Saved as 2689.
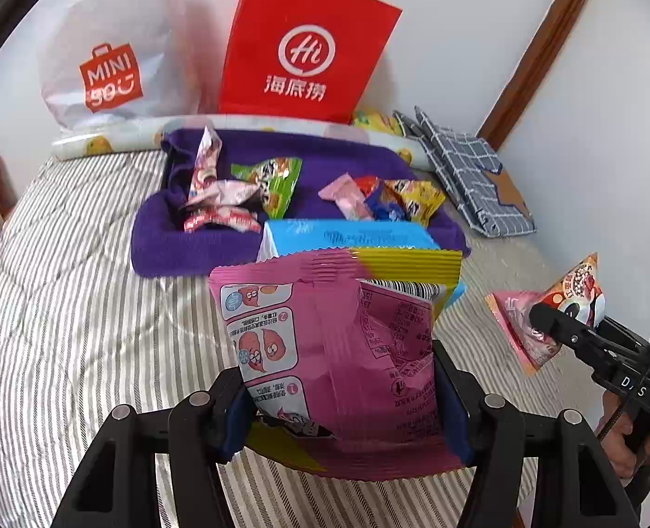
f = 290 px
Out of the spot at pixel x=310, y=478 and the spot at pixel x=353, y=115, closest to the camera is the spot at pixel x=310, y=478.
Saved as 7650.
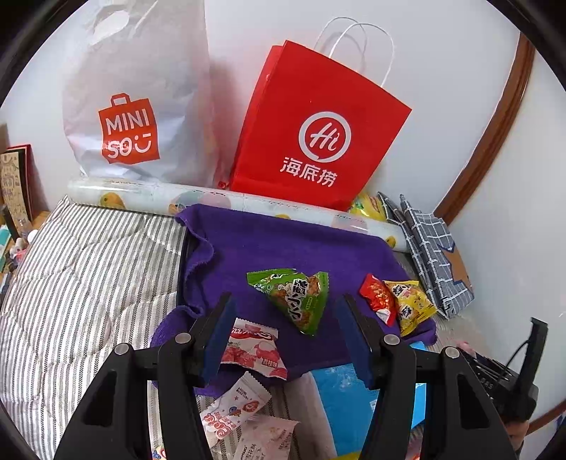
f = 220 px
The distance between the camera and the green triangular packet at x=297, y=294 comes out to 20.5 centimetres.
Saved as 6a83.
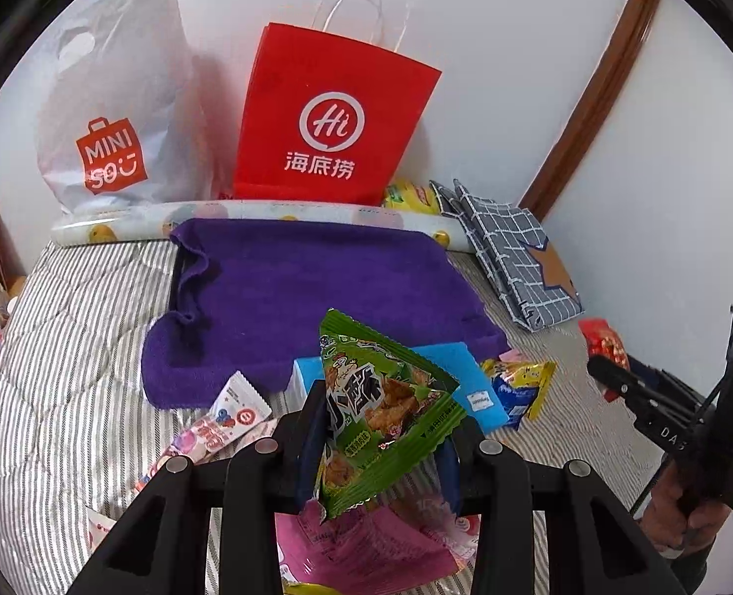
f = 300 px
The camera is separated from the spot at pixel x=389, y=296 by 36.3 centimetres.
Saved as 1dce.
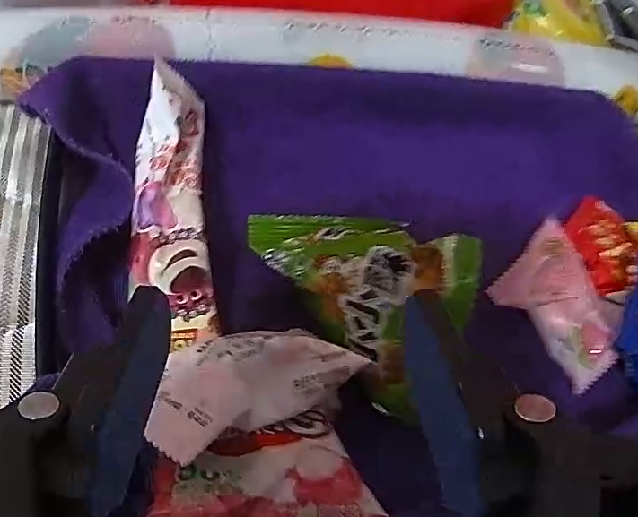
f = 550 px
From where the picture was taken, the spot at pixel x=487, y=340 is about 22.9 centimetres away.
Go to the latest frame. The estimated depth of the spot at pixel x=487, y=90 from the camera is 29.4 centimetres.
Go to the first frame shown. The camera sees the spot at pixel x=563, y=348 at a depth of 29.9 centimetres.
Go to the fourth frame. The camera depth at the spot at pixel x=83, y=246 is 17.4 centimetres.
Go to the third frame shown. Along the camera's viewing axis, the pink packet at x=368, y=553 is 11.1 centimetres out.
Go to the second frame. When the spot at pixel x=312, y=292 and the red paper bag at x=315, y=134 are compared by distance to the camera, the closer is the spot at pixel x=312, y=292.
